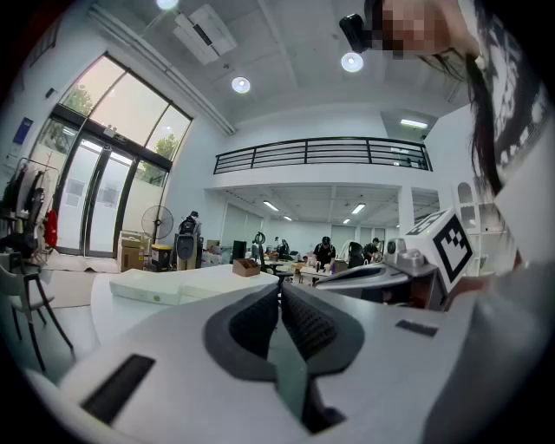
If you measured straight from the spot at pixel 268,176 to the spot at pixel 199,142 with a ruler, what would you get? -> 8.6 ft
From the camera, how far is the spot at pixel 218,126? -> 12.5 ft
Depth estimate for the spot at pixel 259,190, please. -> 13.5 ft
